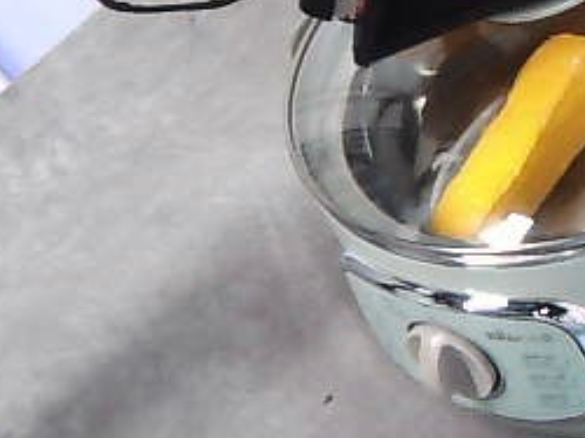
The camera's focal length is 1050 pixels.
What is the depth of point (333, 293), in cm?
57.0
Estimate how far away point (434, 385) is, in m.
0.413
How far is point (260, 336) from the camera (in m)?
0.572
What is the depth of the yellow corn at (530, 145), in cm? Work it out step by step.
Real span: about 4.1 cm
Opposite edges: (491, 120), (568, 170)
Span in the image = sqrt((568 - 491)^2 + (170 - 120)^2) = 92 px
Depth = focal length * real span / span in the image = 1050 * 4.1 / 92 = 46.8 cm
